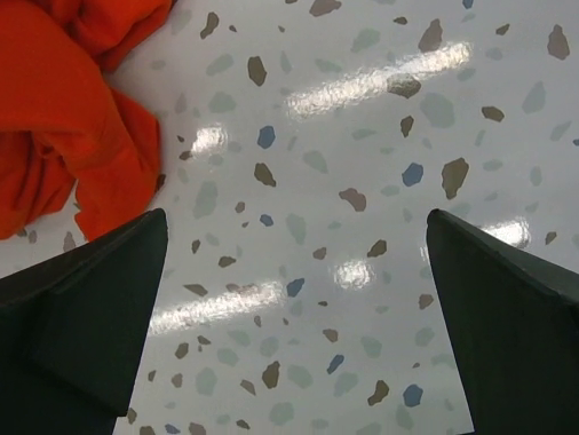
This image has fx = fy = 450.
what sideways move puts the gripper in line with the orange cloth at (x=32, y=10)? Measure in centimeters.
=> Roughly 15.3 centimeters to the left for the orange cloth at (x=32, y=10).
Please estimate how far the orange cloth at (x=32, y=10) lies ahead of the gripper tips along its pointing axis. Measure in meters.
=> 0.152 meters in the pointing direction.
